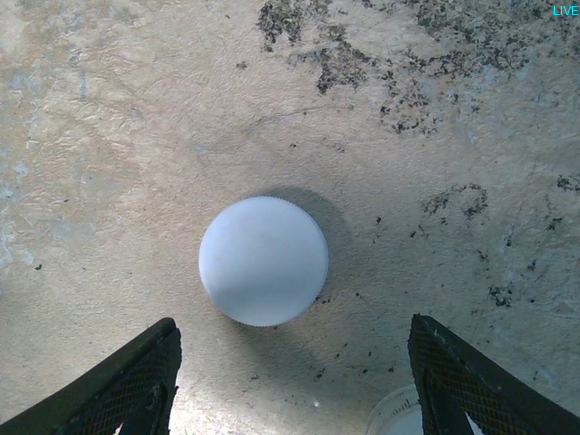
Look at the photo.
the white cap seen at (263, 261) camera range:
109 millimetres
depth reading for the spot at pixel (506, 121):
115 millimetres
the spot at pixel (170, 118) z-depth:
124 millimetres
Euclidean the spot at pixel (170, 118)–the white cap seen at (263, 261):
61 millimetres
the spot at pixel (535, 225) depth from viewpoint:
112 millimetres
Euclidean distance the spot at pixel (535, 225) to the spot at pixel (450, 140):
38 millimetres
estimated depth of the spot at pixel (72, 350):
120 millimetres
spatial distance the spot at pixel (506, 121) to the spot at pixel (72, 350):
164 millimetres
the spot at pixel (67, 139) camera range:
127 millimetres
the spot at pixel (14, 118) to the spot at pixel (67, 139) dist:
23 millimetres
